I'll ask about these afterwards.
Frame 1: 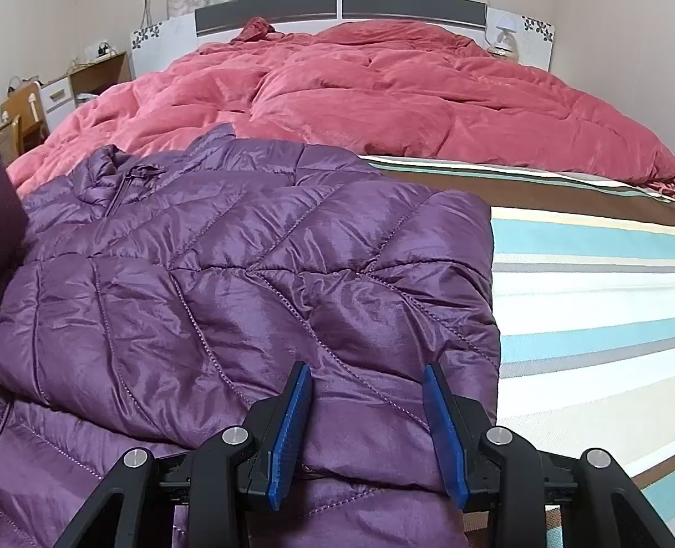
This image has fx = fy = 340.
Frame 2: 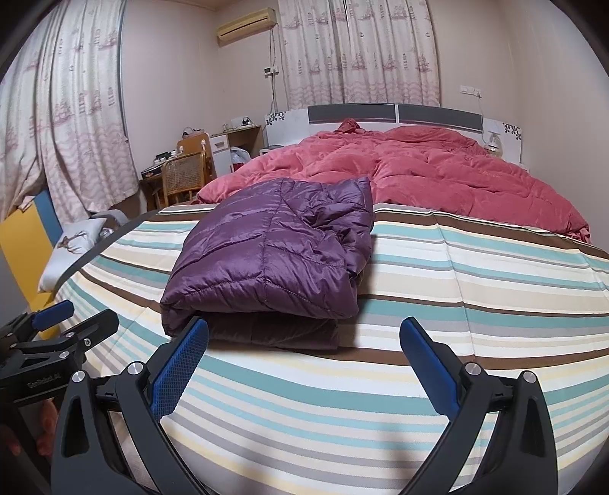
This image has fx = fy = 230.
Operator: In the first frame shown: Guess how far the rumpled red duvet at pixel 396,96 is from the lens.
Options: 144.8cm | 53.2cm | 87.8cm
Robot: 53.2cm
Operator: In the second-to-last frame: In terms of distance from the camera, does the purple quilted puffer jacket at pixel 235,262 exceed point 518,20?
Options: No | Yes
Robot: No
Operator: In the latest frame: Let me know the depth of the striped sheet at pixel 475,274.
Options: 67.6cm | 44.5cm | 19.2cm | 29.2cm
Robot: 29.2cm
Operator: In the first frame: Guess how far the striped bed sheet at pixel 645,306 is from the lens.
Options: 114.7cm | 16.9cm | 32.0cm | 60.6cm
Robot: 16.9cm
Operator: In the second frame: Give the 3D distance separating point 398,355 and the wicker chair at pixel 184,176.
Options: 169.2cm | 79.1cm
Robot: 169.2cm
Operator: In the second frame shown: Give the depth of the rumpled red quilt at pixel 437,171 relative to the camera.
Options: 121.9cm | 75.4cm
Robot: 75.4cm
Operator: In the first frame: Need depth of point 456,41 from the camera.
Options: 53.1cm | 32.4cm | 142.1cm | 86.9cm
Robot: 142.1cm
